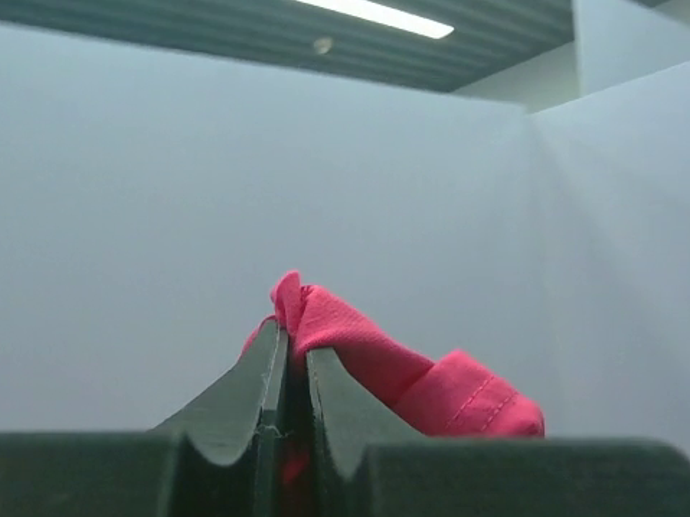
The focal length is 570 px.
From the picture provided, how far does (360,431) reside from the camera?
7.9 centimetres

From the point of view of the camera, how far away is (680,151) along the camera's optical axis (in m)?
0.78

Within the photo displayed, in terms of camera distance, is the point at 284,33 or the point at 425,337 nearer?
the point at 425,337

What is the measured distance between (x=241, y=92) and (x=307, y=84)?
89 mm

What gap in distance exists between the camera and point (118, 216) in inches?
18.74

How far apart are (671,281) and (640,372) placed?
0.13 metres

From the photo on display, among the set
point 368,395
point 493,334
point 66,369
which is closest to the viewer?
point 368,395

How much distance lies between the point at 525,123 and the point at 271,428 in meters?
0.89

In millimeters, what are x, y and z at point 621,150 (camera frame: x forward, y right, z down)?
(828, 388, -152)

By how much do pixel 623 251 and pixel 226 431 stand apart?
2.801 ft

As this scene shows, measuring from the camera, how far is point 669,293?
78.8 cm

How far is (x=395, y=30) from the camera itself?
123.89 inches

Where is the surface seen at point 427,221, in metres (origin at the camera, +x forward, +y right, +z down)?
(0.726, 0.102, -0.047)

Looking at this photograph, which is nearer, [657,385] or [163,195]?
[163,195]

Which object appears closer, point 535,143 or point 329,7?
point 535,143

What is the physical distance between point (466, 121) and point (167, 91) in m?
0.44

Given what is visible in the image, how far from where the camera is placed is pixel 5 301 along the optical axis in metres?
0.41

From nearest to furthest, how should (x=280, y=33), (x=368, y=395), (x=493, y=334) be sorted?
(x=368, y=395) < (x=493, y=334) < (x=280, y=33)

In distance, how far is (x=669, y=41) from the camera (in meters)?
0.93

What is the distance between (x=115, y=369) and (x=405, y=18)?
297.6 cm

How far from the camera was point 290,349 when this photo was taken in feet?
0.42

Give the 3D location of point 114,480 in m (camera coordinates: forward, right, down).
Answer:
(0.033, -0.014, 0.013)

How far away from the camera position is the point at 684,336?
77.4cm
